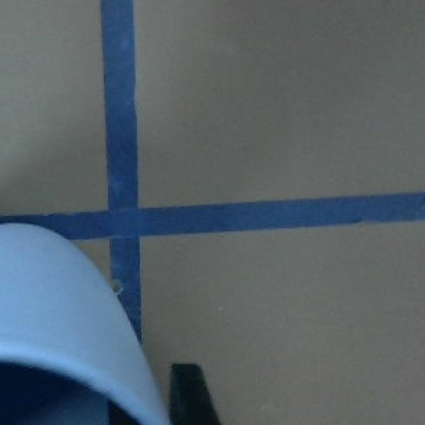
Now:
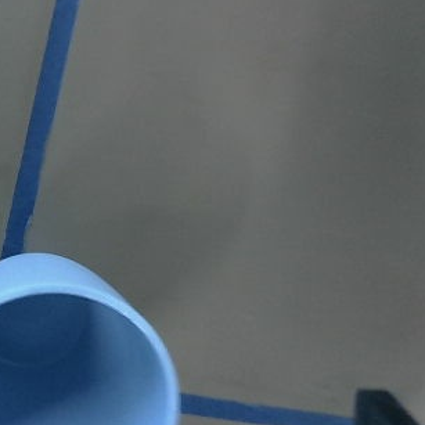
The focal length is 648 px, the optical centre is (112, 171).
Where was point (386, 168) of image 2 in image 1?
out of view
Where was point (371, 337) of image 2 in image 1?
out of view
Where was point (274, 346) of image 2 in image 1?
out of view
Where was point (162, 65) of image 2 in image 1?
out of view
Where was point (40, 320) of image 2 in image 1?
out of view
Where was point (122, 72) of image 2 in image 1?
out of view
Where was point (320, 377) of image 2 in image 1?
out of view
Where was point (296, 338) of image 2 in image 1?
out of view
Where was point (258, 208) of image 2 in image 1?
out of view
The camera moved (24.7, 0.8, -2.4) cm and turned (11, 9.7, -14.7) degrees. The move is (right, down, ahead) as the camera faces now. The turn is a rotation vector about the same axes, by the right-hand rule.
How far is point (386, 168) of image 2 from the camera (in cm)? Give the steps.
Same point in image 1: out of view, so can't triangulate
Depth ≈ 30.6 cm
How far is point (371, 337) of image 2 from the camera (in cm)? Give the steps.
Same point in image 1: out of view, so can't triangulate
Depth ≈ 31.7 cm
